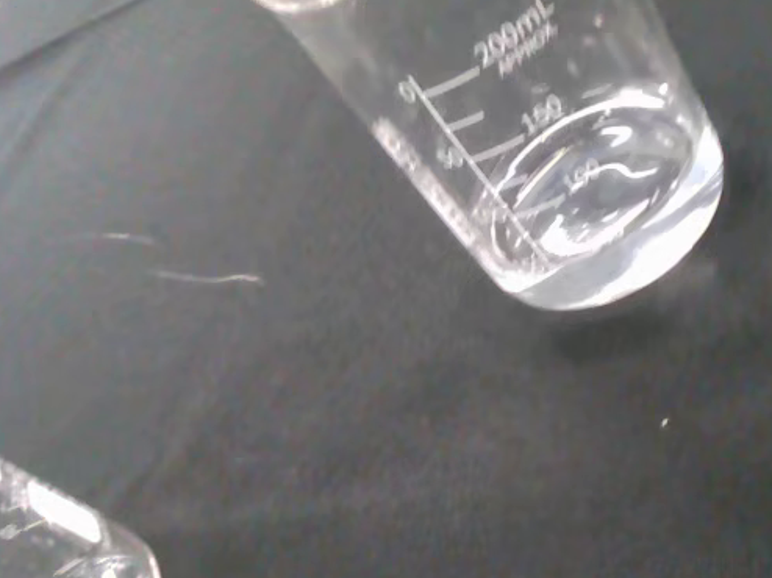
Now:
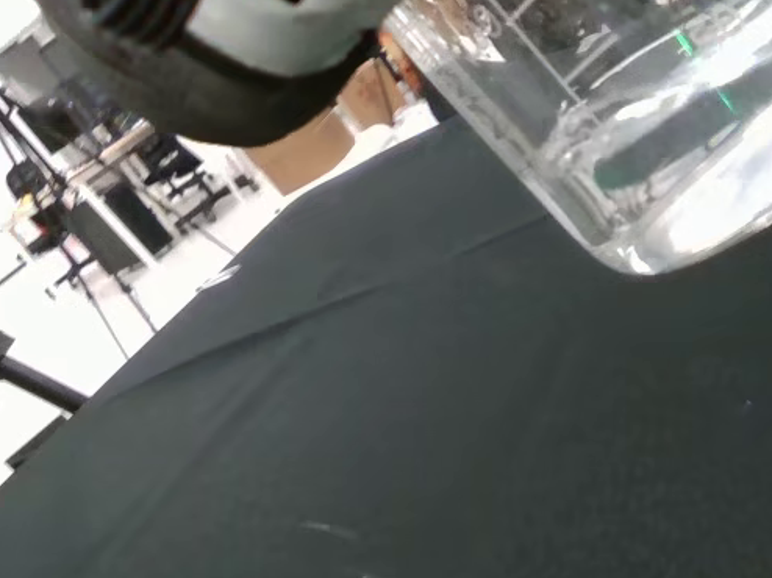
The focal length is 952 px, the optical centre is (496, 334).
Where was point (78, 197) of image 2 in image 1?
out of view
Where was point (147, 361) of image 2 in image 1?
out of view
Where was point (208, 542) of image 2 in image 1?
[18, 264]
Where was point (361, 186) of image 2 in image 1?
out of view
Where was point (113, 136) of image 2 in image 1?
out of view
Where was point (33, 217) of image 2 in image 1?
out of view
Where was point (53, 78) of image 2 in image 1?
out of view
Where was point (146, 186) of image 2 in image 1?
out of view
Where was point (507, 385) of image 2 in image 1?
[280, 86]
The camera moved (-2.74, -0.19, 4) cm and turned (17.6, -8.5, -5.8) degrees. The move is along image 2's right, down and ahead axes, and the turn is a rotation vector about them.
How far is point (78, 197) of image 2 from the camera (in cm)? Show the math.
Match in image 1: out of view, so can't triangulate
Depth ≈ 501.4 cm
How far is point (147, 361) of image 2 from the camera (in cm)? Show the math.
Match in image 1: out of view, so can't triangulate
Depth ≈ 71.6 cm
